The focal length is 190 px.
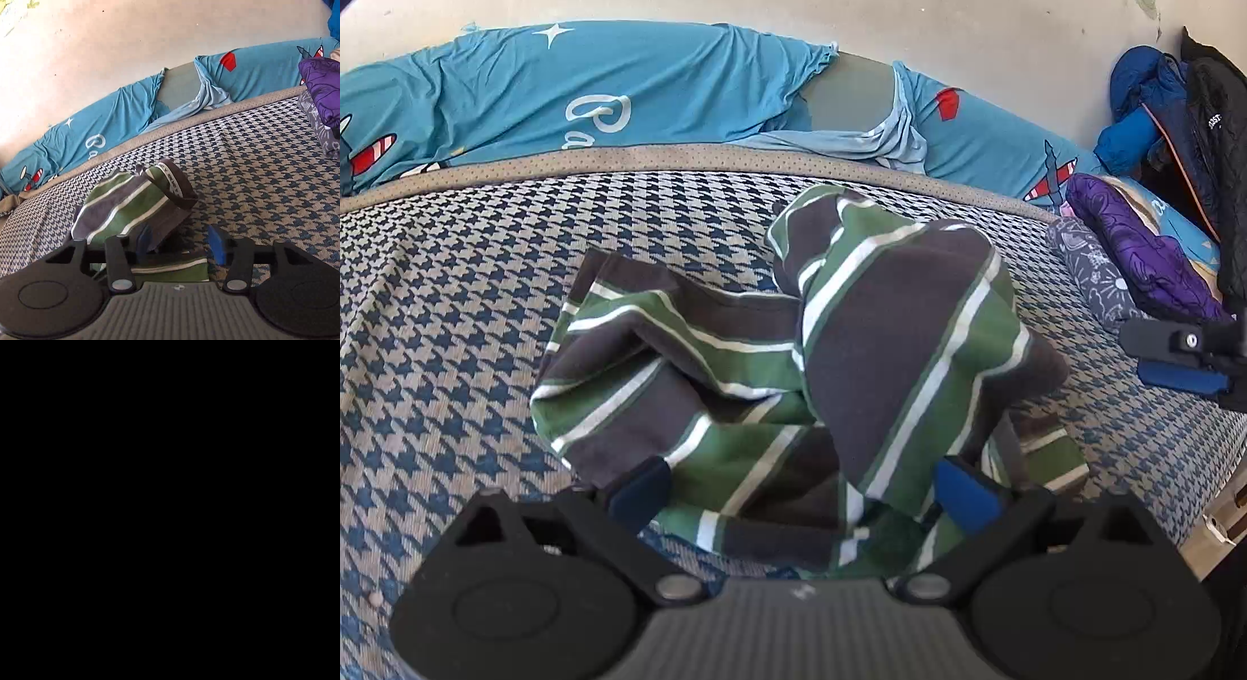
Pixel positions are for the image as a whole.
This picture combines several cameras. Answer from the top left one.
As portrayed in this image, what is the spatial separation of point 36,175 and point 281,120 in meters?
0.836

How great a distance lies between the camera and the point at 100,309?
0.043 meters

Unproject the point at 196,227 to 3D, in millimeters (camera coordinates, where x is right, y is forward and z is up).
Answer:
(38, 266, -81)

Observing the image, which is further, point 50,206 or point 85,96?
point 85,96

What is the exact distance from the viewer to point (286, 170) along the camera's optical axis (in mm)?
277

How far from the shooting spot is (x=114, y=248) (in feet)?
0.247

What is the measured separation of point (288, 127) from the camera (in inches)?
14.01

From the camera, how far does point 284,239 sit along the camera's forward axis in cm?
19.1

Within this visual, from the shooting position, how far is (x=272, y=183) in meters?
0.272

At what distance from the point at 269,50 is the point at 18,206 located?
111.2 cm

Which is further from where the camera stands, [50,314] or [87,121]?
[87,121]

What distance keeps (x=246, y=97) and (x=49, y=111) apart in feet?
2.251

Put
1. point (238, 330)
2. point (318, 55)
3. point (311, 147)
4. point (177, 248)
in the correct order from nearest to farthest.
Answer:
1. point (238, 330)
2. point (177, 248)
3. point (311, 147)
4. point (318, 55)

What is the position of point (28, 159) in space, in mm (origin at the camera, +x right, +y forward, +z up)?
(-562, 626, 52)

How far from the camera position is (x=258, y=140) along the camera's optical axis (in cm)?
36.2

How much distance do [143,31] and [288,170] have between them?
0.557 metres

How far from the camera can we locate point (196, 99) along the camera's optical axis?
52.0 centimetres
